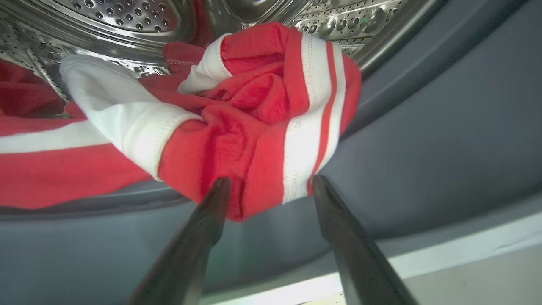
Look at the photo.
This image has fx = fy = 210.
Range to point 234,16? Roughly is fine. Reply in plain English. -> About 297 mm from the camera.
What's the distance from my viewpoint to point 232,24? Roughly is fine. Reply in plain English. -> It's roughly 302 mm from the lens.
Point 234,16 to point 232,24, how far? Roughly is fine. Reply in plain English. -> It's about 11 mm.
